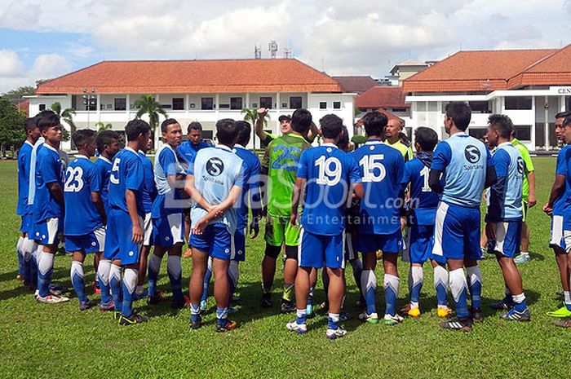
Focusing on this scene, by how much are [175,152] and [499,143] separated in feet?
12.8

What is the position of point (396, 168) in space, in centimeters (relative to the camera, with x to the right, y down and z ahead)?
(121, -23, 587)

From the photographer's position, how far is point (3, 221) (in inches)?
540

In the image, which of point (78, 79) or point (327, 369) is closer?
point (327, 369)

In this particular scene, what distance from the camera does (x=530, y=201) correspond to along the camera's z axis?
8.10m

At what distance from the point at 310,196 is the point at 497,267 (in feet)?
14.6

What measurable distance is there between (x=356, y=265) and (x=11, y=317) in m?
4.08

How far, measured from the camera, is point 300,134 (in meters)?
6.32

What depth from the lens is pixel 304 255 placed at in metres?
5.58

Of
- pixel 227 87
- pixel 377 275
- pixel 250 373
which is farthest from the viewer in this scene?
pixel 227 87

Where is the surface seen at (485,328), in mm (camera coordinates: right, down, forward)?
(2122, 1478, 5707)

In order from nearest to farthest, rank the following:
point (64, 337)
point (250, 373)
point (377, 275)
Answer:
point (250, 373) → point (64, 337) → point (377, 275)

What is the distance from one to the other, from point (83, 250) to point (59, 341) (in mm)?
1416

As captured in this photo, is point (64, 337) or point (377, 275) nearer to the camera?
point (64, 337)

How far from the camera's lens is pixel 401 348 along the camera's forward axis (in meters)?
5.17

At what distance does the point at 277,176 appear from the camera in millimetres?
6375

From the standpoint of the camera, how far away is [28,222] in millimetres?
7281

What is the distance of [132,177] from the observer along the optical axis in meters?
5.77

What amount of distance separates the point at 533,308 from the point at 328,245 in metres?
2.77

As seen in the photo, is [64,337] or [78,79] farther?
[78,79]

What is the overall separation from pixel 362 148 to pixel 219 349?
2.60 m

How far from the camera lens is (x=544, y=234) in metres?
11.3

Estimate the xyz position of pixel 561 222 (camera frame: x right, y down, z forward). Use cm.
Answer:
(307, 37, 600)
